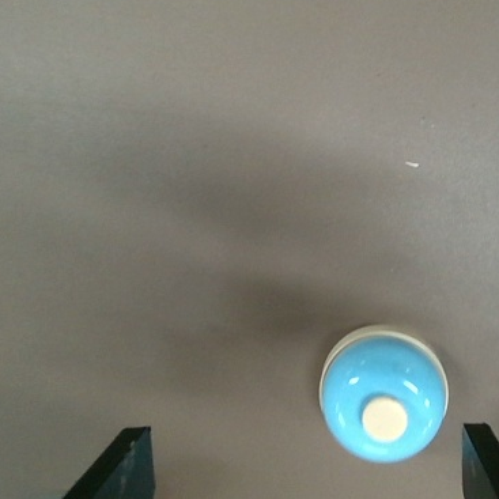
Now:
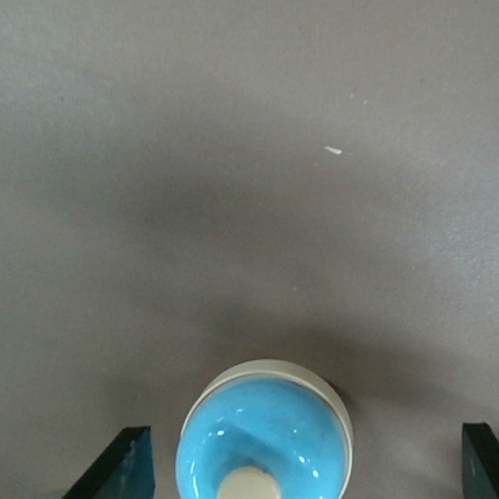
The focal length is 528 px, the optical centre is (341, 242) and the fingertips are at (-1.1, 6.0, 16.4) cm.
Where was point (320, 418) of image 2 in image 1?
[422, 360]
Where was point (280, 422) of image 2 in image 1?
[397, 366]
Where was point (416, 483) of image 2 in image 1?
[496, 406]
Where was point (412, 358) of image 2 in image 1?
[483, 313]
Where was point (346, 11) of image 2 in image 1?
[411, 59]
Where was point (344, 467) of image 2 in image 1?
[444, 395]
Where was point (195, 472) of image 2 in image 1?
[340, 409]
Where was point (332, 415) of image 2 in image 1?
[429, 357]
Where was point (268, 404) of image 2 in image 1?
[386, 354]
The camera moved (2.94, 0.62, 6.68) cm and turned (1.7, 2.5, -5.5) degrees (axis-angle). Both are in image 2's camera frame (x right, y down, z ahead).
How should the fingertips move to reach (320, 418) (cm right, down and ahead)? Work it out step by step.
Match in image 1: (422, 360)
Lens distortion: small
With the camera's turn undone = (422, 360) rotated by (-1.7, -2.5, 5.5) degrees = (387, 382)
Parallax in x = 387 - 320 = 67 px
Pixels from centre = 387 - 341 = 46 px
Depth = (focal length * move right - pixels from centre * move ahead) / parallax = (528 * 2.94 - 46 * 6.68) / 67 = (1552.32 - 307.28) / 67 = 1245.04 / 67 = 18.6 cm
Right of the camera = (x - centre x) * depth / focal length = (320 - 341) * 18.6 / 528 = -0.7 cm
Down from the camera = (y - centre y) * depth / focal length = (418 - 242) * 18.6 / 528 = 6.2 cm
Offset = (right, down, depth) - fingertips = (-0.7, 6.2, 18.6) - (-1.1, 6.0, 16.4) = (0.4, 0.2, 2.2) cm
Between the fingers? no
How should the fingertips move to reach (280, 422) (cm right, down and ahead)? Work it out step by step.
Match in image 1: (397, 366)
Lens distortion: small
With the camera's turn undone = (397, 366) rotated by (-1.7, -2.5, 5.5) degrees = (361, 386)
Parallax in x = 361 - 280 = 81 px
Pixels from centre = 361 - 341 = 20 px
Depth = (focal length * move right - pixels from centre * move ahead) / parallax = (528 * 2.94 - 20 * 6.68) / 81 = (1552.32 - 133.6) / 81 = 1418.72 / 81 = 17.5 cm
Right of the camera = (x - centre x) * depth / focal length = (280 - 341) * 17.5 / 528 = -2.0 cm
Down from the camera = (y - centre y) * depth / focal length = (422 - 242) * 17.5 / 528 = 6.0 cm
Offset = (right, down, depth) - fingertips = (-2.0, 6.0, 17.5) - (-1.1, 6.0, 16.4) = (-0.9, 0.0, 1.1) cm
Between the fingers? maybe
